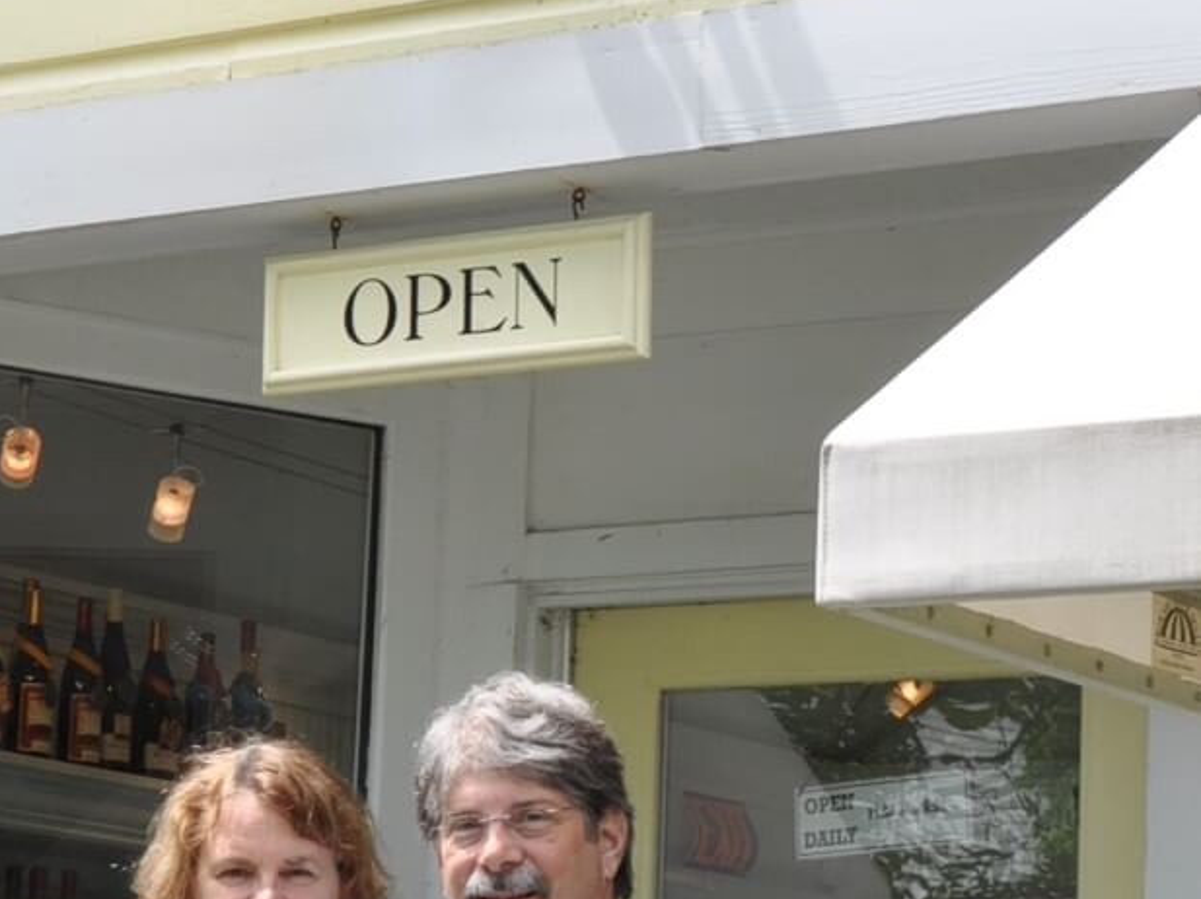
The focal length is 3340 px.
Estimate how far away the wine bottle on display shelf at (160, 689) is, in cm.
625.0
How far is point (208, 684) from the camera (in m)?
6.227
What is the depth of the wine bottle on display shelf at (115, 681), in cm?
625.4
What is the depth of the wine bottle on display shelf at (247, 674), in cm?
620.3
